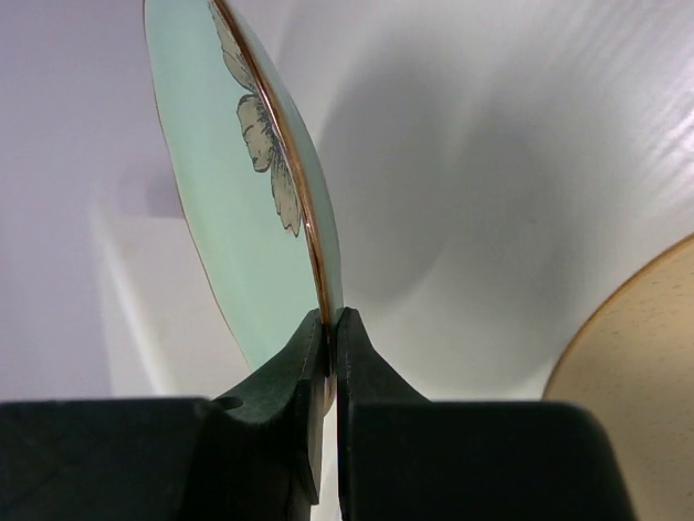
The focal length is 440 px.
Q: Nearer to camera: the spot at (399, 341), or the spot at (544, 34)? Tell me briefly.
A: Looks like the spot at (544, 34).
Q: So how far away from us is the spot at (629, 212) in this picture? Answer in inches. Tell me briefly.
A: About 6.1 inches.
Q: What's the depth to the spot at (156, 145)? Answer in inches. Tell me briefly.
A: It's about 18.5 inches away.
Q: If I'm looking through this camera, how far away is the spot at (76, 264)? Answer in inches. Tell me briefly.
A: That's 20.9 inches.
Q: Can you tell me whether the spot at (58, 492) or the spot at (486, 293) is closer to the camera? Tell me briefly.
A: The spot at (58, 492), I think.
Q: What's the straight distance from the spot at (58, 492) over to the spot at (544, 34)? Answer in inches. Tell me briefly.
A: I'd say 8.0 inches.
